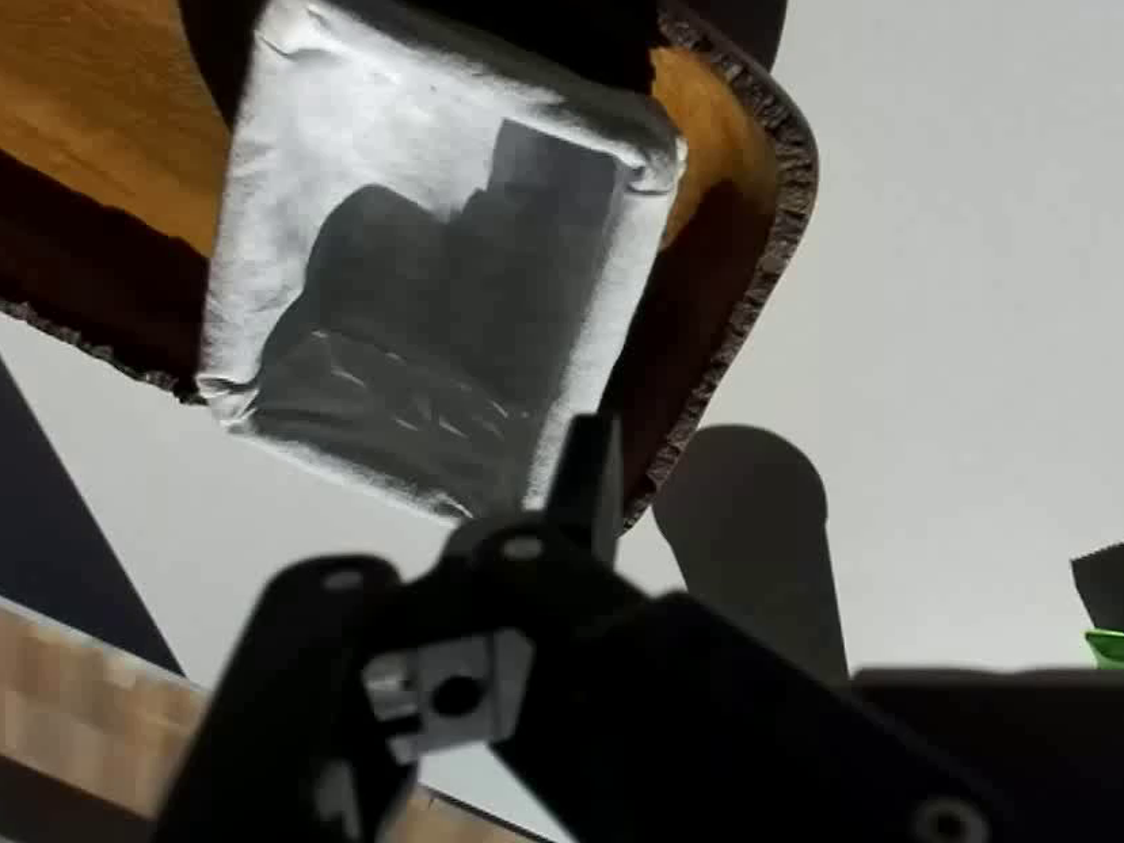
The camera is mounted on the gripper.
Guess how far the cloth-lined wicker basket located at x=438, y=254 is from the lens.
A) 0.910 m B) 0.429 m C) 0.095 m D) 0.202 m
B) 0.429 m
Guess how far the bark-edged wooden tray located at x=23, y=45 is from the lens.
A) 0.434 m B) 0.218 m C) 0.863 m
A) 0.434 m
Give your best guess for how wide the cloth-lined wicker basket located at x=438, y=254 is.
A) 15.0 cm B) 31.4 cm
A) 15.0 cm
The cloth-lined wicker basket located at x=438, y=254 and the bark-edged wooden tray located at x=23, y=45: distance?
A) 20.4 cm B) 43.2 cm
A) 20.4 cm
